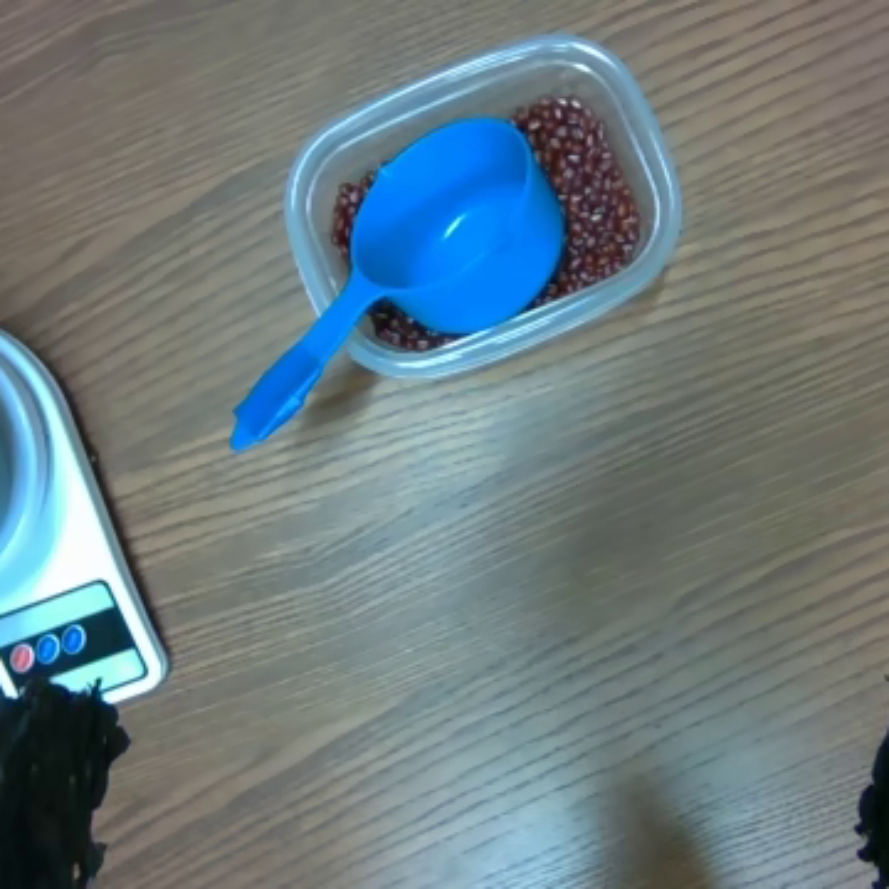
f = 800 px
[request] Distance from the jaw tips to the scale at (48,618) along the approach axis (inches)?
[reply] Roughly 9.9 in.
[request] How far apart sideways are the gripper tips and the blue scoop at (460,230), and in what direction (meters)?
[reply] Around 0.019 m to the left.
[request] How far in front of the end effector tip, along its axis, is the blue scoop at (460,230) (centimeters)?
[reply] The blue scoop at (460,230): 27.7 cm.
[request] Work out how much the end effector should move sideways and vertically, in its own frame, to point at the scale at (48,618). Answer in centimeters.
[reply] It's 22.8 cm to the left and 17.5 cm down.
